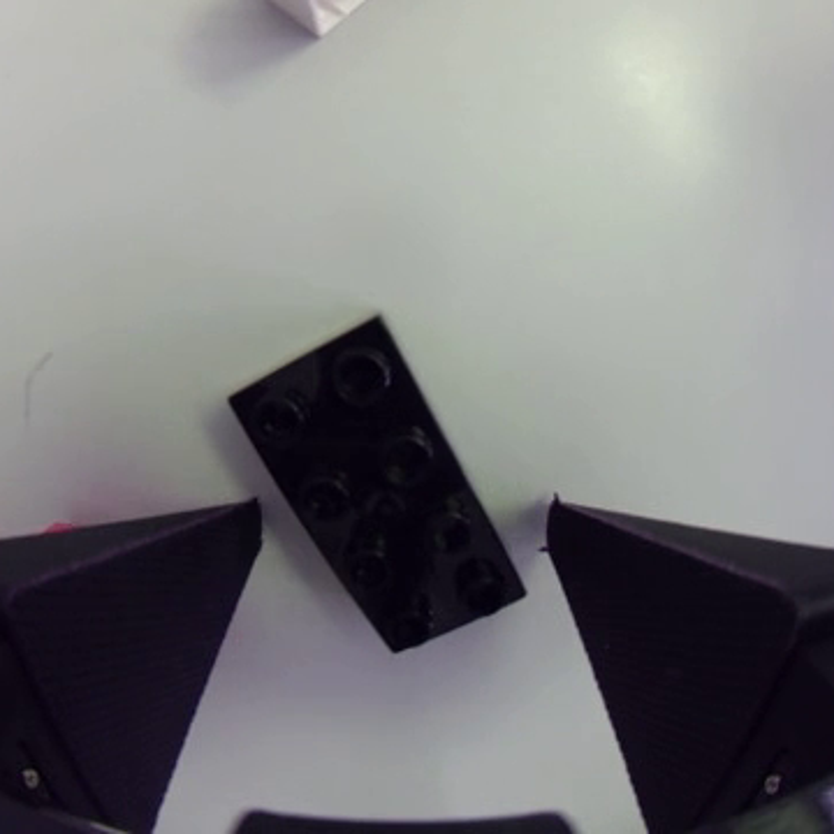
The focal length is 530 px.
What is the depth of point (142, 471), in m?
0.112
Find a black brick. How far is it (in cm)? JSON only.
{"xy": [381, 473], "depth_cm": 10.7}
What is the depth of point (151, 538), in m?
0.071
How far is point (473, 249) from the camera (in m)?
0.104
